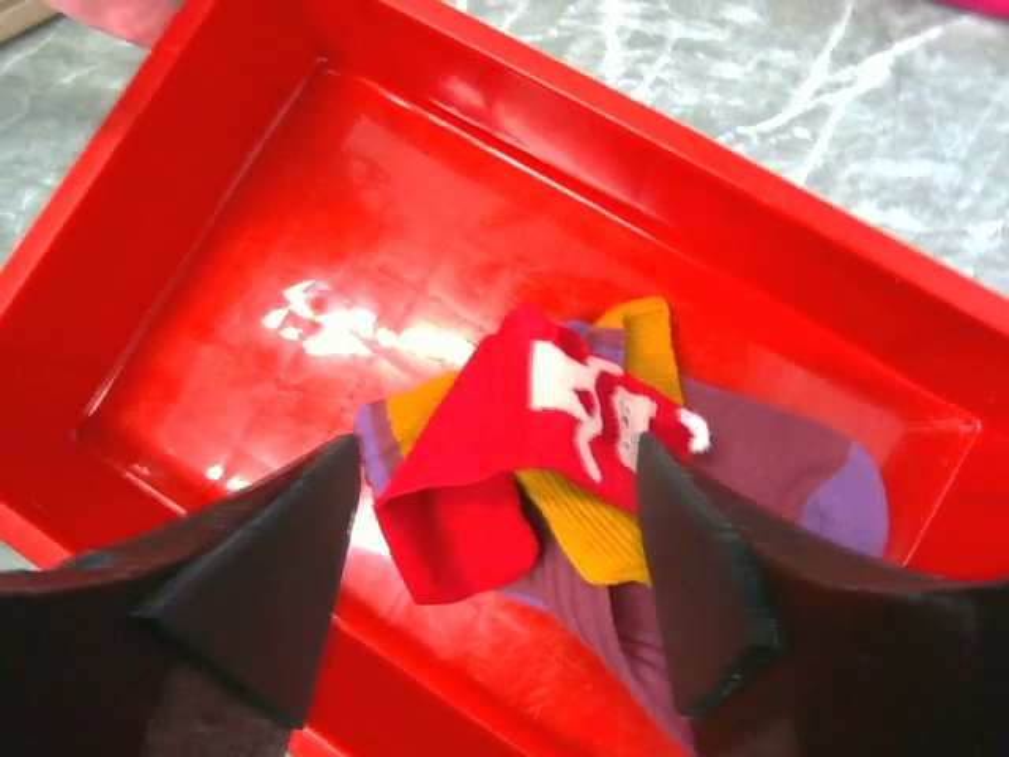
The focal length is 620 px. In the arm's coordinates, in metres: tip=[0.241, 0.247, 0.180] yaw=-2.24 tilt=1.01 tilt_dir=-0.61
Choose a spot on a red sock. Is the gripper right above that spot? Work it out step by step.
Red sock: at (521, 428)
Going straight down, the gripper lands at: (522, 454)
Offset right in the image ≈ -0.002 m
Offset up in the image ≈ 0.009 m
Image right, in the arm's axes = (cos(yaw), sin(yaw)) = (cos(-2.24), sin(-2.24)) = (-0.620, -0.784)
Image up, in the arm's axes = (-sin(yaw), cos(yaw)) = (0.784, -0.620)
Move = offset right × image right + offset up × image up = -0.002 × (-0.620, -0.784) + 0.009 × (0.784, -0.620) = (0.008, -0.004) m
Target = tip + move = (0.241, 0.247) + (0.008, -0.004) = (0.249, 0.243) m
Length of the move = √(0.008² + (-0.004)²) = 0.009 m
Lined up (within 0.02 m)? 0.009 < 0.02, so yes
